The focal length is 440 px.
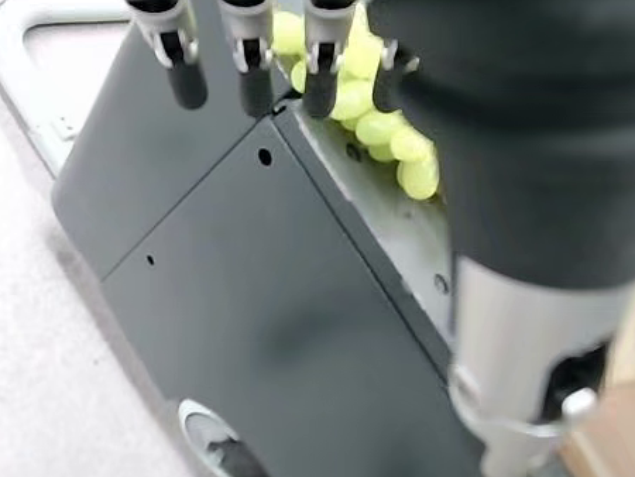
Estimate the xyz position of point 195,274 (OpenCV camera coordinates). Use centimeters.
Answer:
(-10.4, 3.1, 36.7)

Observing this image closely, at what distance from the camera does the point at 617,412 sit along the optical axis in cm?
23.7

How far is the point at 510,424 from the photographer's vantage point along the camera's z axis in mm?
83

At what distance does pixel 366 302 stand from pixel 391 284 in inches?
0.90

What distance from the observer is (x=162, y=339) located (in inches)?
17.40

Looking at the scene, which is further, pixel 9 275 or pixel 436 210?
pixel 9 275

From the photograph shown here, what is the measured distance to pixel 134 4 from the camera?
0.105 m

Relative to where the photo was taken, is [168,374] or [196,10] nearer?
[196,10]

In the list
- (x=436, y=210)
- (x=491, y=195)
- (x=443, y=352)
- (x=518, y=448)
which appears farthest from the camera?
(x=436, y=210)

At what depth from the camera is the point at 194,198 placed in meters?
0.332

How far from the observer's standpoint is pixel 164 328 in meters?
0.435

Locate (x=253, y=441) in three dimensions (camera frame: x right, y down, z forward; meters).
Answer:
(-0.062, 0.194, 0.412)

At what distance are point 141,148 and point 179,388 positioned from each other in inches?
10.09

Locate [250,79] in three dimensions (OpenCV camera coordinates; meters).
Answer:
(-0.023, -0.053, 0.149)

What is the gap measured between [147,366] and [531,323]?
0.496 meters

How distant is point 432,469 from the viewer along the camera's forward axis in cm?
28.5

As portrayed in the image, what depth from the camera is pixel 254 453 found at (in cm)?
42.1

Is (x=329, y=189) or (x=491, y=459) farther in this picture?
(x=329, y=189)

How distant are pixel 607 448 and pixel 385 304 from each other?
146 mm

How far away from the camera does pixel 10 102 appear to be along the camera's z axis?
561mm

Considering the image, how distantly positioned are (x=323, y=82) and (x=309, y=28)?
2.4 cm

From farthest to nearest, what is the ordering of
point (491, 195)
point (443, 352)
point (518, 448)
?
point (443, 352)
point (518, 448)
point (491, 195)
